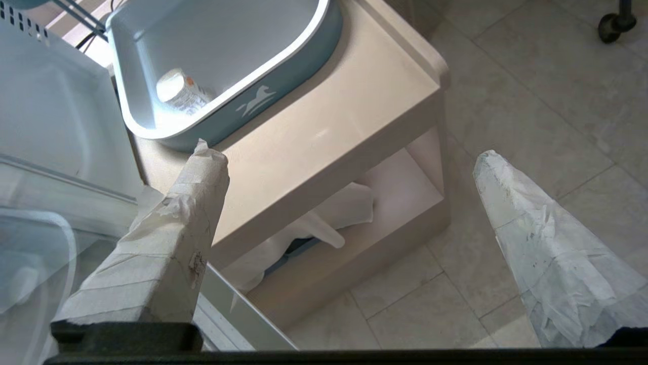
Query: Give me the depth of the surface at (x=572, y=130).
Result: about 118.6 centimetres
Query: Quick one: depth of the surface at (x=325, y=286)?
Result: about 97.4 centimetres
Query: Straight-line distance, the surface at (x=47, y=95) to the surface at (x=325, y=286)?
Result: about 77.4 centimetres
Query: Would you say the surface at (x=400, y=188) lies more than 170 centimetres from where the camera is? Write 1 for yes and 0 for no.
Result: 0
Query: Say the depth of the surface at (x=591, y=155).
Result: about 114.2 centimetres
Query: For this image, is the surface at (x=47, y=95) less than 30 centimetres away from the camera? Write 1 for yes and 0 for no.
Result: 0
